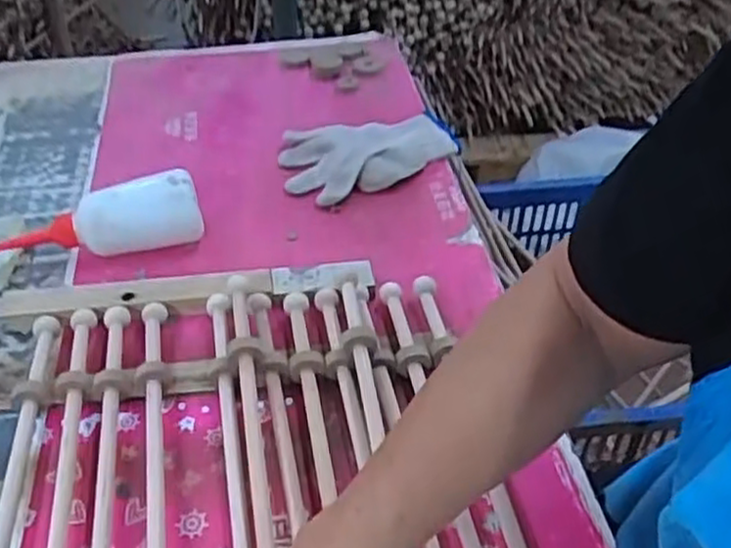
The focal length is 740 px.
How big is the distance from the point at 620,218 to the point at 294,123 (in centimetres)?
47.9

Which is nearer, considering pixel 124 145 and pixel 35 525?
pixel 35 525

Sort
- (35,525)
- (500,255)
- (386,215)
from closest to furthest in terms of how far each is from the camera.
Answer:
(35,525) < (386,215) < (500,255)

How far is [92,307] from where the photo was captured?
22.42 inches

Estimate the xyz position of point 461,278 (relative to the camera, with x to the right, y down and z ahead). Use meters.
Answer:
(0.078, 0.004, 0.602)

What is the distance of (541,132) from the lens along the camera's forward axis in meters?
1.66

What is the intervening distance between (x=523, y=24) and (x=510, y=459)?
4.381 feet

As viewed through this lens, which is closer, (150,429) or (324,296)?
(150,429)

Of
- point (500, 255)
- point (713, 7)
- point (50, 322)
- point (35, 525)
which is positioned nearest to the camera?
point (35, 525)

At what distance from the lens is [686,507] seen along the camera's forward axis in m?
0.26

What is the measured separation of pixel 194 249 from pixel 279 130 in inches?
7.25

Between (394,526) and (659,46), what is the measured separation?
156.4 cm

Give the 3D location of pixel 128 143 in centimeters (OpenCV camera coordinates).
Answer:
(-24.9, -13.7, 77.9)

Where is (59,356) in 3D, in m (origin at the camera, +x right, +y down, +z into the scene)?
(-0.230, 0.062, 0.559)

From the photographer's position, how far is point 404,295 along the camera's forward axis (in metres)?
0.58

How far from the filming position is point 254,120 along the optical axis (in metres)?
0.78

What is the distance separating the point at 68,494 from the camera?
47.2 cm

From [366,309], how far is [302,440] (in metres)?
0.12

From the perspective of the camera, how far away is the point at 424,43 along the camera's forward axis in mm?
1544

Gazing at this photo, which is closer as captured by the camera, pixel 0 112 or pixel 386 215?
pixel 386 215

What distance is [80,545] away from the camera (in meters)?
0.45

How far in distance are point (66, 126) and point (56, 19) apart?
891 millimetres

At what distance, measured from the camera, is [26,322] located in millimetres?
572
